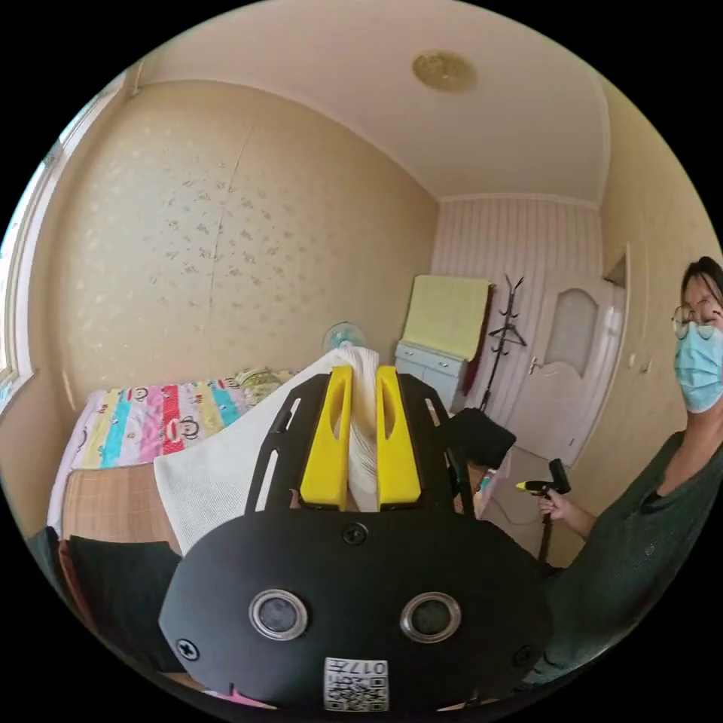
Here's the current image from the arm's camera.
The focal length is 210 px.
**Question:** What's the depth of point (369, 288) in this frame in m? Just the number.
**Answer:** 1.98

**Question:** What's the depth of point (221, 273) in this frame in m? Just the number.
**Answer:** 1.12

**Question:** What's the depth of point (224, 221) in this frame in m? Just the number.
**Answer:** 1.00

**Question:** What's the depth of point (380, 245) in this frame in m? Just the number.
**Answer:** 1.89

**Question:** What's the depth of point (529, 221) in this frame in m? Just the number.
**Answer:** 1.62

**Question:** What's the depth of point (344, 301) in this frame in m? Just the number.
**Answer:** 1.84

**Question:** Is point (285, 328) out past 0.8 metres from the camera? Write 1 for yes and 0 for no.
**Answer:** 1

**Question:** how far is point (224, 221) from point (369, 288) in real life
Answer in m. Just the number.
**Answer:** 1.38

